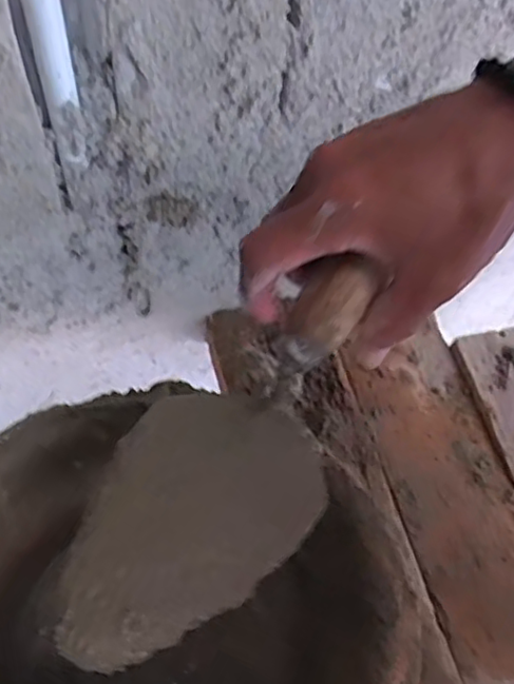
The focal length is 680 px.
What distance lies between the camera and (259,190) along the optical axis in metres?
0.585

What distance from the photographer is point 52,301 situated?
0.617 meters

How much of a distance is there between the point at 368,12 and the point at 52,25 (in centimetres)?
20.6

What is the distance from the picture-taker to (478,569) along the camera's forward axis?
595 mm

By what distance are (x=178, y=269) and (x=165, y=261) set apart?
1.8cm

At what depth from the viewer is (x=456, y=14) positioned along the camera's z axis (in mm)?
491

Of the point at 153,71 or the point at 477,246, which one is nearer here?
the point at 477,246

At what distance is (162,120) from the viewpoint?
1.626ft

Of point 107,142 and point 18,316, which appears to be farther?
point 18,316

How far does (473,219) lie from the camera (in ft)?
0.864

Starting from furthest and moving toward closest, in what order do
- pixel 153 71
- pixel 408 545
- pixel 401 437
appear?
pixel 401 437
pixel 408 545
pixel 153 71

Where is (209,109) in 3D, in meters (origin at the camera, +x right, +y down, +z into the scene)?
(-0.035, -0.168, 0.501)

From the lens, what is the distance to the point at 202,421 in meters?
0.317

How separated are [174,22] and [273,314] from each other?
0.237 meters

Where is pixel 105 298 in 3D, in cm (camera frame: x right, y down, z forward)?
(-14.3, -3.9, 63.8)

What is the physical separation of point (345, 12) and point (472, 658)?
0.502 m

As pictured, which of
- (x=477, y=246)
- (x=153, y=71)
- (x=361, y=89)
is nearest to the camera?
(x=477, y=246)

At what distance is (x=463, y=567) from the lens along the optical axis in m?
0.593

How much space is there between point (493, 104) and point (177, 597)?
0.233m

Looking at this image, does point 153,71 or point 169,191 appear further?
point 169,191

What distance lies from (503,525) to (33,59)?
1.752ft

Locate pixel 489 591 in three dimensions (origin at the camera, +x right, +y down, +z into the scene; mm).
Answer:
(201, 218, 586)

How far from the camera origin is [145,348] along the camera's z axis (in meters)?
0.723
